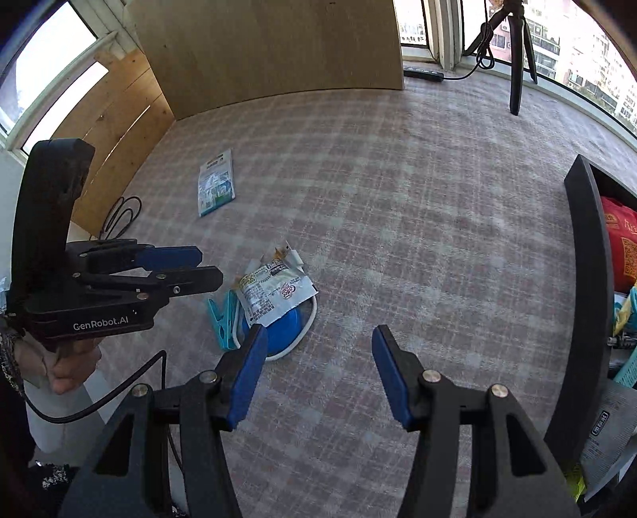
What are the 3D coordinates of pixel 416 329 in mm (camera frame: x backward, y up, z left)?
(-161, -46, -69)

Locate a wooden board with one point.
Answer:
[278,48]

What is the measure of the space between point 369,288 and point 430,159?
148mm

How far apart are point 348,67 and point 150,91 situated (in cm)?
50.5

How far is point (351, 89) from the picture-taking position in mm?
299

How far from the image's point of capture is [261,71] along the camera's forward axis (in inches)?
12.31

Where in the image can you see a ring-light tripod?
(515, 59)

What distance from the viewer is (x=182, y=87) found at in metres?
0.372

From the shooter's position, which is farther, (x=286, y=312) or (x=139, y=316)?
(x=286, y=312)

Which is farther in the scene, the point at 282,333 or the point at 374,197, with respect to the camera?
the point at 374,197

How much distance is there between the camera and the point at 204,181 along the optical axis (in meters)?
0.287

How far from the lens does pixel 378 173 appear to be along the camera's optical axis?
222mm

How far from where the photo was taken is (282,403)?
0.167m

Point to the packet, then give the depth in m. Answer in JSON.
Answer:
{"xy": [276, 293], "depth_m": 0.188}

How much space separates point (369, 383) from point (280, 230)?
154mm

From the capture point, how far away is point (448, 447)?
0.138ft

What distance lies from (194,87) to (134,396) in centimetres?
56.4

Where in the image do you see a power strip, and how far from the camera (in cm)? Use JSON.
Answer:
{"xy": [424, 73], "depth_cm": 26.2}

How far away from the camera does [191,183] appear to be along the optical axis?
31.1 centimetres

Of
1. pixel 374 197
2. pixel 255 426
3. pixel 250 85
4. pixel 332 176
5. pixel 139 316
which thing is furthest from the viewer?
pixel 250 85

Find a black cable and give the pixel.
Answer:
(121, 212)

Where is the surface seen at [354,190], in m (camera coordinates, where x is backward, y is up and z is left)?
(-0.222, 0.071, -0.033)
